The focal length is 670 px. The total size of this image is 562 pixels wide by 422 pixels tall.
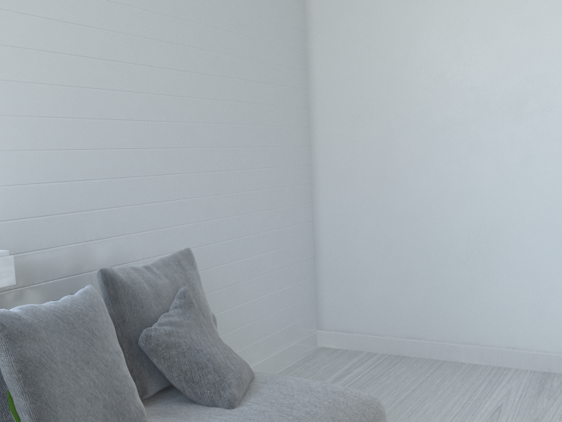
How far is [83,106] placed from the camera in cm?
326

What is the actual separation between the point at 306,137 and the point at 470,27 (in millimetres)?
1452

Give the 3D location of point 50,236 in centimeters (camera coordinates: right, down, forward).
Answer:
(-105, 11, 309)

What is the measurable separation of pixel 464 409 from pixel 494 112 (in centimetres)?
199

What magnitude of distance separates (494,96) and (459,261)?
118 centimetres

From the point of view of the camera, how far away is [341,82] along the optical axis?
16.8 feet

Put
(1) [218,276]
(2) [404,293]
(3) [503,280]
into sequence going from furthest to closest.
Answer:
(2) [404,293] > (3) [503,280] > (1) [218,276]

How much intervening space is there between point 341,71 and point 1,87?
2.84 metres

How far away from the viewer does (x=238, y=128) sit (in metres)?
4.44

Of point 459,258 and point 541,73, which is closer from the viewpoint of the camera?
point 541,73

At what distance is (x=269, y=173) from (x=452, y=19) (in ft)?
5.46

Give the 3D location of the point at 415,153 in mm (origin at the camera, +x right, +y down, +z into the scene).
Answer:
(982, -420, 4893)

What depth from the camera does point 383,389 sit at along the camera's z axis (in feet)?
14.3

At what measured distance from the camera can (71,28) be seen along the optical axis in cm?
320

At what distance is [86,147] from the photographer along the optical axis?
10.8 ft

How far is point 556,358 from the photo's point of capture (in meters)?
4.51

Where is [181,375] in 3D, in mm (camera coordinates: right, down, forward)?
(-408, 679, 2774)

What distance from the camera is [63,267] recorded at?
10.3 feet

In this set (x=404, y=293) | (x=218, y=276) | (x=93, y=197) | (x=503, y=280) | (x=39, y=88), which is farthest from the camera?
(x=404, y=293)

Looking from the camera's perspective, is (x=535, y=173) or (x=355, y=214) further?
(x=355, y=214)

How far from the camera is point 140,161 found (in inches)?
142

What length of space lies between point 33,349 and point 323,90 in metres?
3.46

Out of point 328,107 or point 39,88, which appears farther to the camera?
point 328,107
